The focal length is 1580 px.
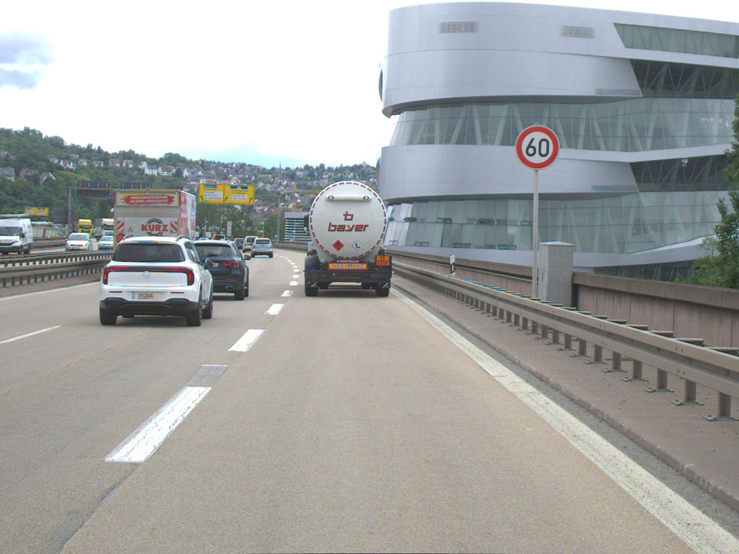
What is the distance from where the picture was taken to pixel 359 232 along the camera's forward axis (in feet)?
148

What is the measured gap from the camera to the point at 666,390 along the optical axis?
1654 cm

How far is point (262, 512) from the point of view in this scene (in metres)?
9.24

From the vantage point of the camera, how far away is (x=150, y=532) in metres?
8.45

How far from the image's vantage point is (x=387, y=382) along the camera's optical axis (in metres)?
18.3

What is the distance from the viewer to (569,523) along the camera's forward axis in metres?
8.94

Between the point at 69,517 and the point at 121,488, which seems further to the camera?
the point at 121,488

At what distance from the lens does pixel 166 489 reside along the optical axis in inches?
395

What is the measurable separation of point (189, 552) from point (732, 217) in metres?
41.3

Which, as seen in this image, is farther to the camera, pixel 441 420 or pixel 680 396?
pixel 680 396

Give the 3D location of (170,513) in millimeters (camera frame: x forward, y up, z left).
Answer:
(9208, -1364, 1160)

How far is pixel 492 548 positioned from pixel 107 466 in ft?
12.3

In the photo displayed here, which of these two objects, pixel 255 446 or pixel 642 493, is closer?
pixel 642 493

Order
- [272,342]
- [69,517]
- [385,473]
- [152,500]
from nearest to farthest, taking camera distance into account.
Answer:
[69,517] → [152,500] → [385,473] → [272,342]

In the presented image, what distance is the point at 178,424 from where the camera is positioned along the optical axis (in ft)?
44.9

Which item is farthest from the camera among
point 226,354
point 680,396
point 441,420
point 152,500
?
point 226,354

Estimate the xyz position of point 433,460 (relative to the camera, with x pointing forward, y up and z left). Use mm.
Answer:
(11627, -1337, -471)

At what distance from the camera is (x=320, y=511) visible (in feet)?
30.5

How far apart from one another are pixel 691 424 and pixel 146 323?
1831cm

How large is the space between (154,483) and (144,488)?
257 millimetres

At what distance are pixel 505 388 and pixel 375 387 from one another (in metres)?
1.45

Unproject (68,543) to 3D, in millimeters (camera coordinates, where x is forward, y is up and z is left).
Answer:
(8187, -1372, 1558)

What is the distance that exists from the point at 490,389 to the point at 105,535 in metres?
9.41
